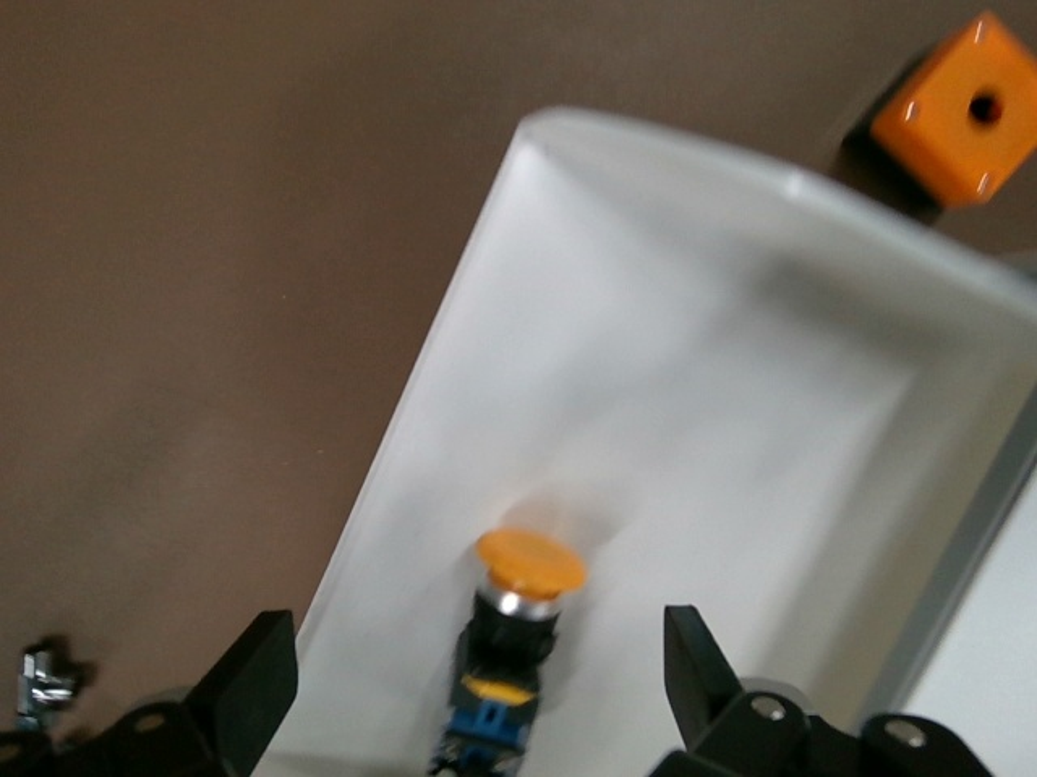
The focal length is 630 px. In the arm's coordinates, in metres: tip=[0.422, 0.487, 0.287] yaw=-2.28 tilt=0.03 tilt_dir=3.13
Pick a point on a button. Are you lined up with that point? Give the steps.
Button: at (532, 564)
Spot straight below the gripper: (487, 515)
Gap right in the picture ≈ 0.017 m
Gap up in the picture ≈ -0.015 m
Picture right, in the arm's axes = (cos(yaw), sin(yaw)) = (cos(-2.28), sin(-2.28)) = (-0.651, -0.759)
Picture up, in the arm's axes = (-sin(yaw), cos(yaw)) = (0.759, -0.651)
Move = gap right × picture right + gap up × picture up = 0.017 × (-0.651, -0.759) + (-0.015) × (0.759, -0.651) = (-0.022, -0.003) m
New position = tip + move = (0.422, 0.487) + (-0.022, -0.003) = (0.400, 0.484) m
Distance to move = √((-0.022)² + (-0.003)²) = 0.022 m
Lined up (within 0.02 m)? 0.022 ≥ 0.02, so no
